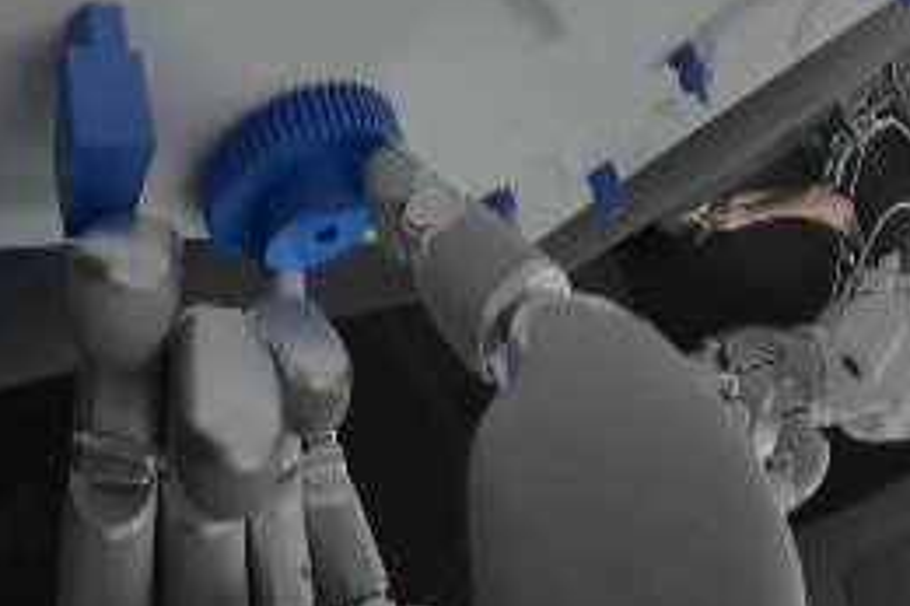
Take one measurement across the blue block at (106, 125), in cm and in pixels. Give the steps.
Actual size ≈ 2.7 cm
Edges: (106, 5), (106, 215)
Size in pixels = 215 − 5 = 210 px
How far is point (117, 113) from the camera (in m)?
0.055
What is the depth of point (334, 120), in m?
0.105
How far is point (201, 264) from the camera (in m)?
0.177
